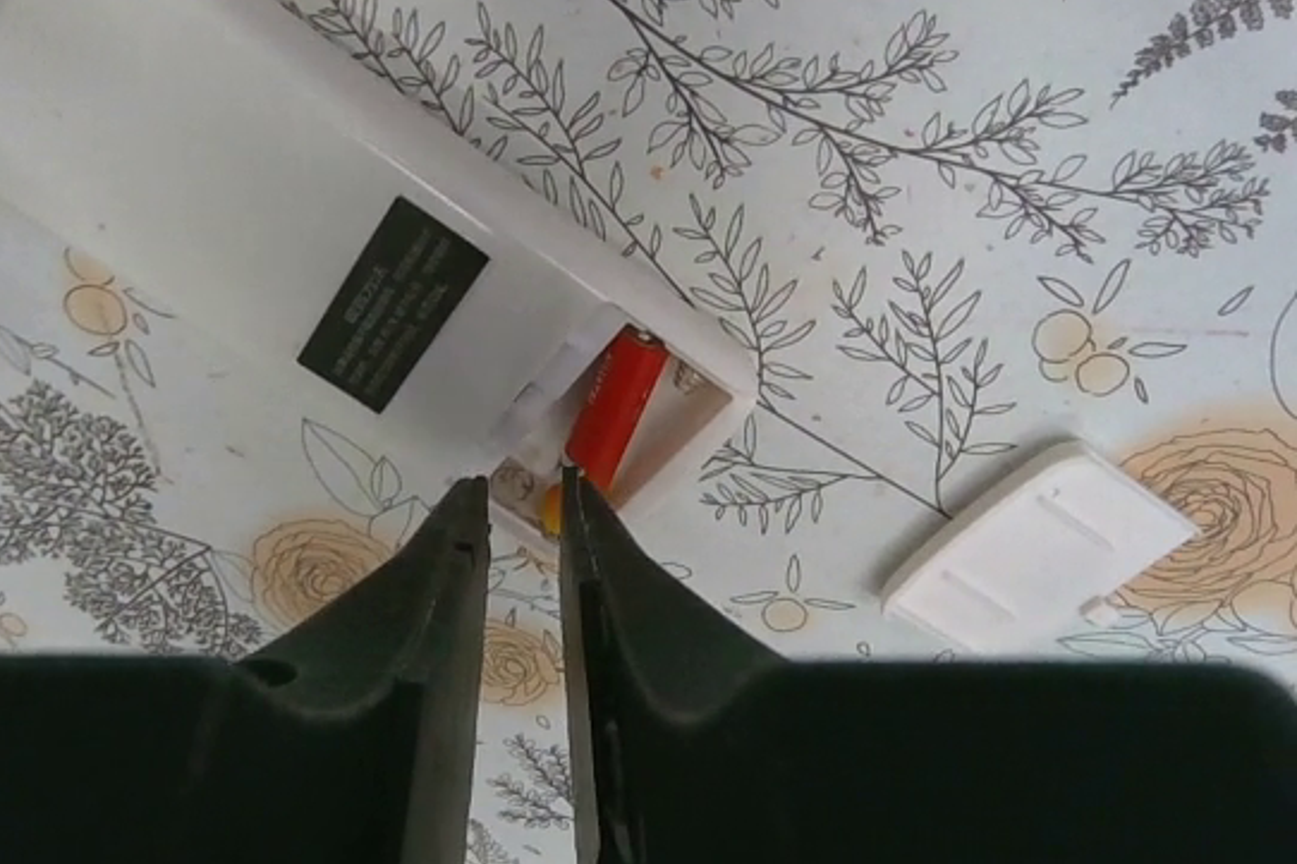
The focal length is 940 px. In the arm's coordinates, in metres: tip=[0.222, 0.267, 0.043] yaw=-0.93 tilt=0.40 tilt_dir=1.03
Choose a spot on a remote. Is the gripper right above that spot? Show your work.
Remote: pixel (247, 178)
Where the gripper would land: (540, 438)
Offset right in the picture ≈ -0.045 m
Offset up in the picture ≈ 0.046 m
Picture right, in the arm's axes = (cos(yaw), sin(yaw)) = (cos(-0.93), sin(-0.93)) = (0.598, -0.802)
Picture up, in the arm's axes = (-sin(yaw), cos(yaw)) = (0.802, 0.598)
Move = offset right * picture right + offset up * picture up = -0.045 * (0.598, -0.802) + 0.046 * (0.802, 0.598) = (0.010, 0.064) m
New position = tip + move = (0.222, 0.267) + (0.010, 0.064) = (0.232, 0.331) m
Length of the move = sqrt(0.010^2 + 0.064^2) = 0.065 m
Lined up (within 0.02 m)? 0.065 >= 0.02, so no
